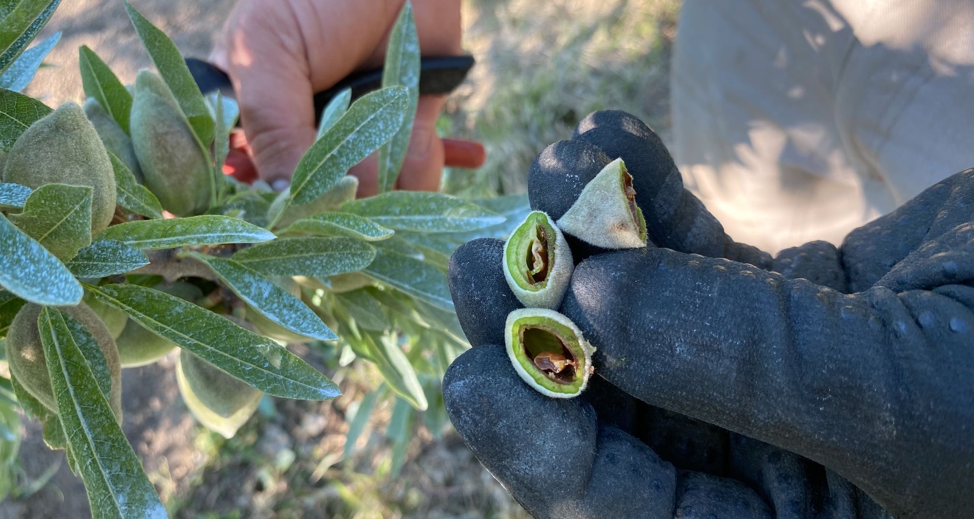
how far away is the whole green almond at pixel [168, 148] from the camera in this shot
Estimated at 201 millimeters.

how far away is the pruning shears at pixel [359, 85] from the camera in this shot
Estimated at 295 millimeters.

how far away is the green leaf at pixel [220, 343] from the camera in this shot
Estimated at 174 millimeters.

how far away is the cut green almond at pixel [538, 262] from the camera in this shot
Estimated at 162 millimeters.

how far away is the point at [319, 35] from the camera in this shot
Estimated at 271 millimeters.

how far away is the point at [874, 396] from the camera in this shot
Estimated at 145 millimeters.

